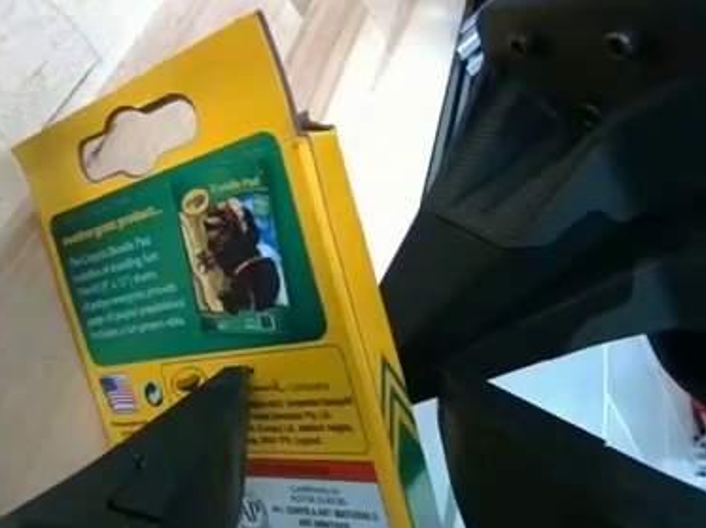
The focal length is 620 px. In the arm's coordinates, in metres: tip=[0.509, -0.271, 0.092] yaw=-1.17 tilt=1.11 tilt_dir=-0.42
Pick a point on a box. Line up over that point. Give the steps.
Box: pixel (205, 235)
Where the gripper would land: (121, 413)
Error right in the picture ≈ -0.023 m (measured parallel to the ground, though from here the point appears right of the landing spot)
Error up in the picture ≈ 0.026 m
Picture right, in the arm's axes = (cos(yaw), sin(yaw)) = (cos(-1.17), sin(-1.17)) = (0.390, -0.921)
Picture up, in the arm's axes = (-sin(yaw), cos(yaw)) = (0.921, 0.390)
Move = error right × picture right + error up × picture up = -0.023 × (0.390, -0.921) + 0.026 × (0.921, 0.390) = (0.015, 0.031) m
New position = tip + move = (0.509, -0.271) + (0.015, 0.031) = (0.524, -0.240) m
Distance to move = √(0.015² + 0.031²) = 0.034 m
Lined up to begin with (within 0.02 m)? 0.034 ≥ 0.02, so no
